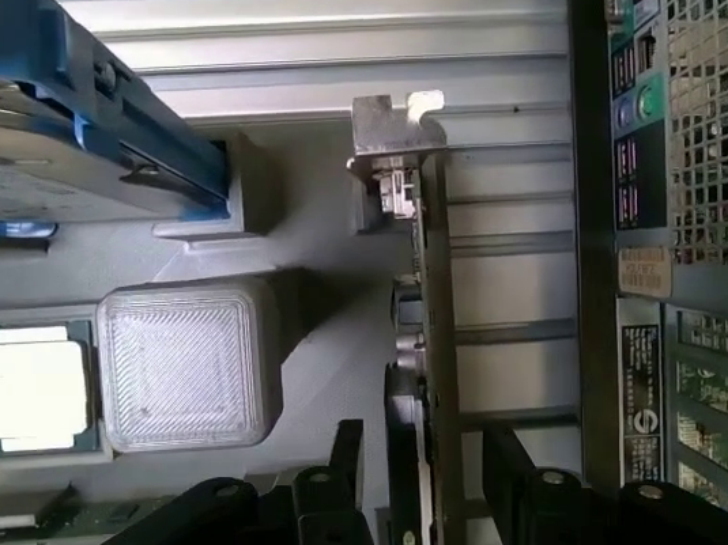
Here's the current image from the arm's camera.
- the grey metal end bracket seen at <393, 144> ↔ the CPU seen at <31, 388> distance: 18.7cm.
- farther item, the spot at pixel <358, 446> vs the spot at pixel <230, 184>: The spot at pixel <230, 184>.
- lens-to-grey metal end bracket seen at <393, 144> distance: 10.9cm.
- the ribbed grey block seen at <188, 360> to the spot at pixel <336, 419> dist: 14.8cm.
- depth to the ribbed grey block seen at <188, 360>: 9.0cm.
